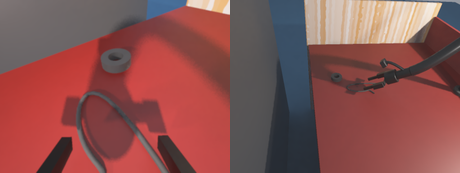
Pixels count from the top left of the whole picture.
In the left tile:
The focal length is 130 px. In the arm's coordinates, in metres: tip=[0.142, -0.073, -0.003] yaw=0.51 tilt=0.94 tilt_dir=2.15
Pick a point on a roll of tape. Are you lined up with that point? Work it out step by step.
Roll of tape: at (117, 64)
Spot straight below the gripper: (117, 150)
Error right in the picture ≈ 0.006 m
Error up in the picture ≈ 0.148 m
Picture right, in the arm's axes = (cos(yaw), sin(yaw)) = (cos(0.51), sin(0.51)) = (0.873, 0.488)
Picture up, in the arm's axes = (-sin(yaw), cos(yaw)) = (-0.488, 0.873)
Move = error right × picture right + error up × picture up = 0.006 × (0.873, 0.488) + 0.148 × (-0.488, 0.873) = (-0.067, 0.132) m
Target = tip + move = (0.142, -0.073) + (-0.067, 0.132) = (0.075, 0.059) m
Distance to move = √((-0.067)² + 0.132²) = 0.148 m
Lined up (within 0.02 m)? 0.148 ≥ 0.02, so no
